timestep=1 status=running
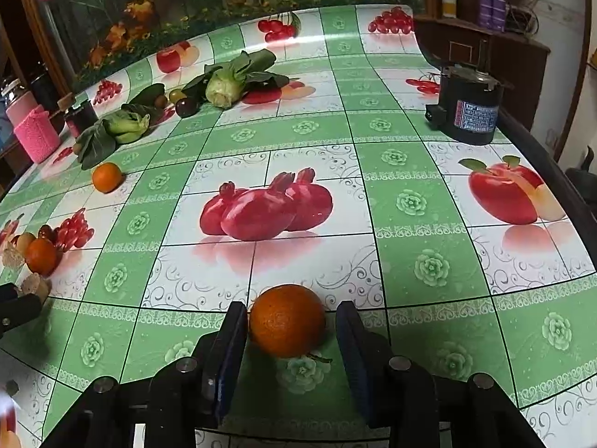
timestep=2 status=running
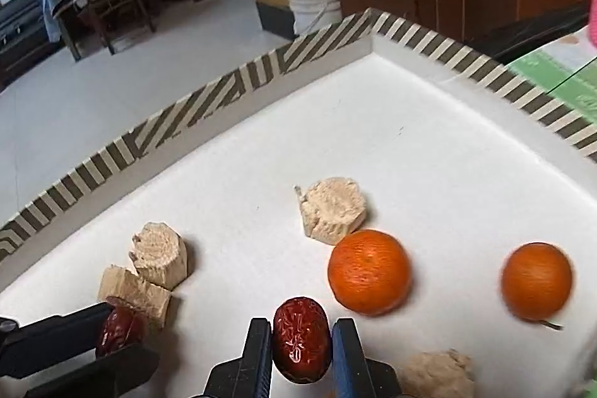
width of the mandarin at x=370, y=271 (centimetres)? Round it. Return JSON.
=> {"value_cm": 3}
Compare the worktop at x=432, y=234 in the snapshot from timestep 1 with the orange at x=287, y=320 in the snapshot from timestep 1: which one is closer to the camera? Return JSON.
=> {"value": "orange"}
